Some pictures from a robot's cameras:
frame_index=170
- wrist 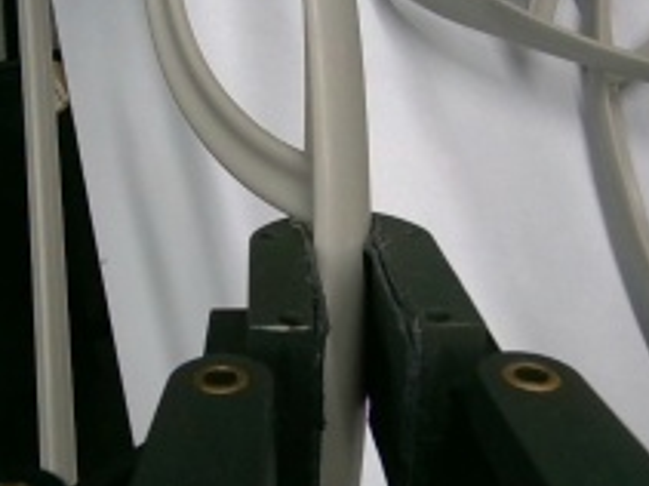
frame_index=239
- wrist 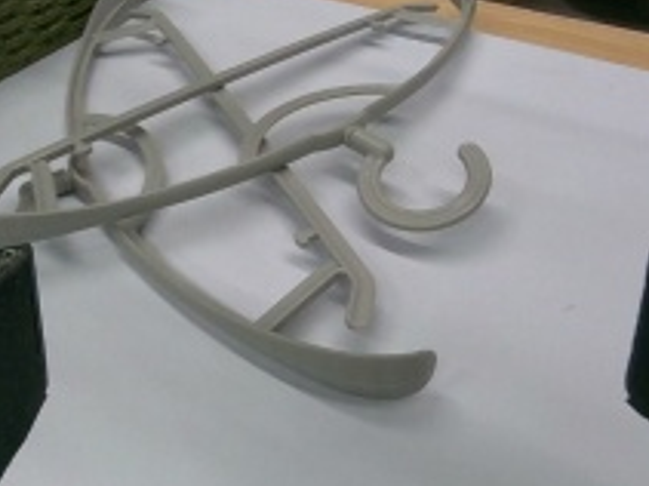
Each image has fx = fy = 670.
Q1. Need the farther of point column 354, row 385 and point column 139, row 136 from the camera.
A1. Point column 139, row 136.

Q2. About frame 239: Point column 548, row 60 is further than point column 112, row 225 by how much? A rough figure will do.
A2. 12 centimetres.

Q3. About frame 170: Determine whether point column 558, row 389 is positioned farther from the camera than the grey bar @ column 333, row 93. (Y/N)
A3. N.

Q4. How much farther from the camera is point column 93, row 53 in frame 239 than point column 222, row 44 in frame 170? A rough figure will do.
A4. 21 centimetres.

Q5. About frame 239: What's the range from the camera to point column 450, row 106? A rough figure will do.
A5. 41 centimetres.

